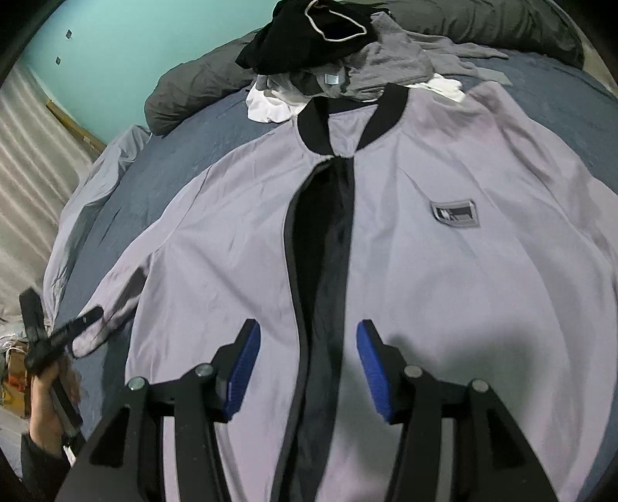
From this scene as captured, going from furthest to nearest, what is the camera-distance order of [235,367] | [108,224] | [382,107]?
[108,224] > [382,107] > [235,367]

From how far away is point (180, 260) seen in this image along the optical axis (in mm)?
247

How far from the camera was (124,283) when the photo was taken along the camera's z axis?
0.936ft

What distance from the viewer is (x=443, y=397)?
0.06m

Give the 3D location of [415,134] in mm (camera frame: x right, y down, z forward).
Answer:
(127, -151, 225)

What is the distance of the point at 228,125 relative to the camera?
49.5 cm

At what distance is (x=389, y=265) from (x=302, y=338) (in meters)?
0.09

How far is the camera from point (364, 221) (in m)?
0.20

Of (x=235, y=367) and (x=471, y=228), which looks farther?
(x=471, y=228)

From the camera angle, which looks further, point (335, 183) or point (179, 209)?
point (179, 209)

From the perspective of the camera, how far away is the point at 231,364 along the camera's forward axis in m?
0.08

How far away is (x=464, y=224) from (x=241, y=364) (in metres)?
0.19

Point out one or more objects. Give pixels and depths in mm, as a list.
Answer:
- black collar (320, 123): 276 mm
- pale lilac jacket (425, 270): 159 mm
- chest badge (456, 213): 168 mm

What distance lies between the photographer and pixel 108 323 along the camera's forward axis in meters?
0.30

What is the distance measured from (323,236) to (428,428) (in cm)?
17.6

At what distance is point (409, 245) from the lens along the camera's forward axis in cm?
17.4

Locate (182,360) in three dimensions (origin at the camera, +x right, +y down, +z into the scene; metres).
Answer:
(-0.126, 0.097, 0.202)

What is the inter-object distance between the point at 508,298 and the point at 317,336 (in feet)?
0.48
